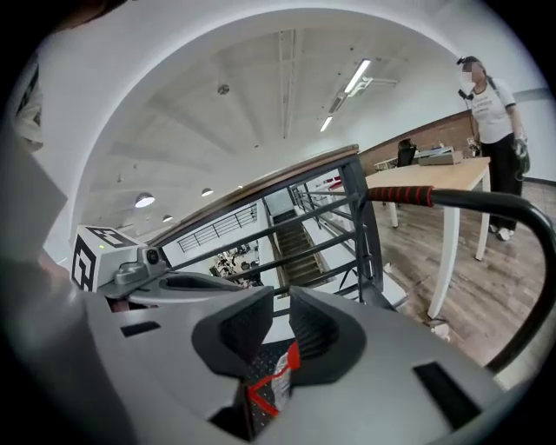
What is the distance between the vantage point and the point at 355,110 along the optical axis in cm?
369.0

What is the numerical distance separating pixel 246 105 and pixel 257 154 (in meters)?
2.932

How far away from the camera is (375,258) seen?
0.634m

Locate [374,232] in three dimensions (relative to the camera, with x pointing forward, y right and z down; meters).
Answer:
(0.607, 0.505, 0.052)

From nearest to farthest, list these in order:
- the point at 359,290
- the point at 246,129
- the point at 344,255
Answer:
the point at 359,290 → the point at 344,255 → the point at 246,129

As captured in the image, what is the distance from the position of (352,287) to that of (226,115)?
4542 millimetres

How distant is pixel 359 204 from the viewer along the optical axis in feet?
1.298

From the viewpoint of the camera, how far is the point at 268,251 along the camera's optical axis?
14.870 ft

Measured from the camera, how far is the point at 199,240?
723.9 cm

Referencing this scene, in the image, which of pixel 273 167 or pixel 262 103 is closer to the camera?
pixel 262 103

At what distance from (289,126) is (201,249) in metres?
7.836

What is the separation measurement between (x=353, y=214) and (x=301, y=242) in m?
4.828

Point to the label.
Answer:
(281, 388)

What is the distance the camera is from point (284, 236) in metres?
6.067

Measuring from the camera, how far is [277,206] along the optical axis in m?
7.300

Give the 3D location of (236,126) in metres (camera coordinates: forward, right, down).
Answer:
(3.693, -1.449, -3.229)

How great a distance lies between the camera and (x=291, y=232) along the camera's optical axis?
6040 mm

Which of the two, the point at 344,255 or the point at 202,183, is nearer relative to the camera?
the point at 344,255

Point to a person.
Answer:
(493, 121)
